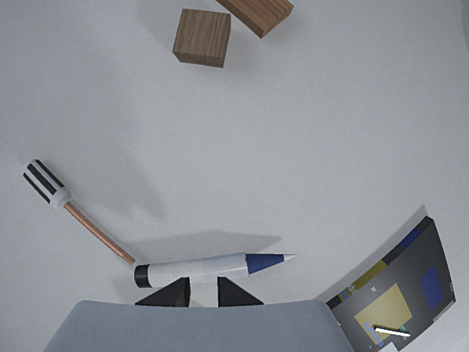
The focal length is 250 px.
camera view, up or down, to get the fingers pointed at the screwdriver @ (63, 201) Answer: Up.
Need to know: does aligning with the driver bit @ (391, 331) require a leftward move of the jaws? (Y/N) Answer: N.
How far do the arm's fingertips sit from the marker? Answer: 1.7 centimetres.
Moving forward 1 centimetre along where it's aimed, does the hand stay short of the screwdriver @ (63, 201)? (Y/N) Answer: Y.
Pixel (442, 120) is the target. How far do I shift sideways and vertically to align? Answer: Right 20.0 centimetres, up 11.5 centimetres.
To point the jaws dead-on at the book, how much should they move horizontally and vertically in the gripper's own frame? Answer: Right 17.1 centimetres, down 4.3 centimetres.
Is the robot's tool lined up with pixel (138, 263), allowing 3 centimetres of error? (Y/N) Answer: N.
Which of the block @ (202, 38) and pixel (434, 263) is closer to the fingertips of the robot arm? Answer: The block @ (202, 38).
